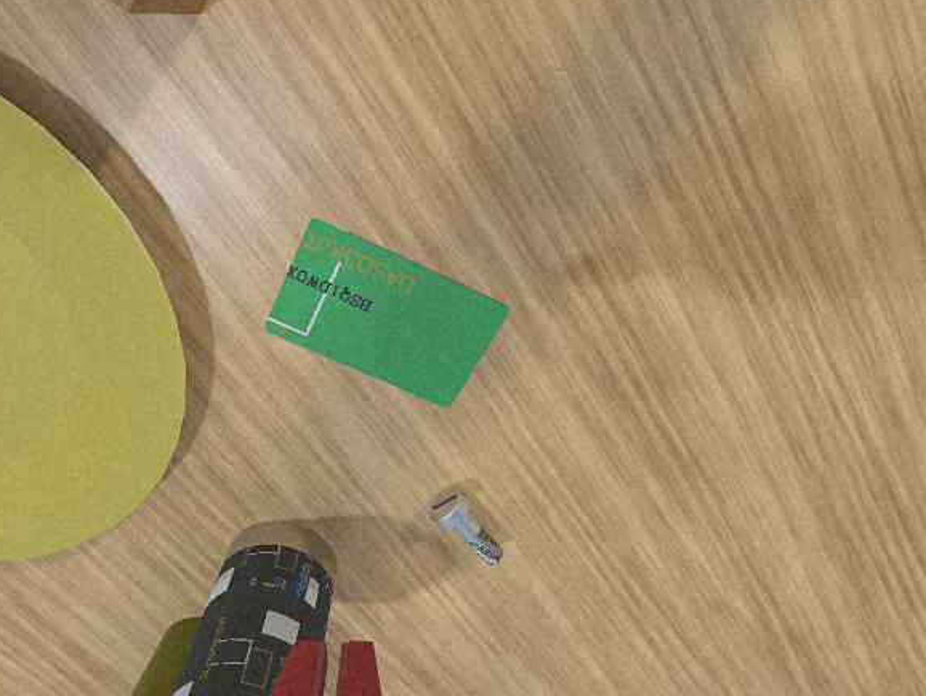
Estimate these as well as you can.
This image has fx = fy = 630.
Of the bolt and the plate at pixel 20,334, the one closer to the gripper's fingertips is the bolt.
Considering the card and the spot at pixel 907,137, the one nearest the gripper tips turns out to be the card.
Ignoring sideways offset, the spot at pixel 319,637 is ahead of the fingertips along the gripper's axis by 10 centimeters.
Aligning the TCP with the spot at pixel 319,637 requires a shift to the left.
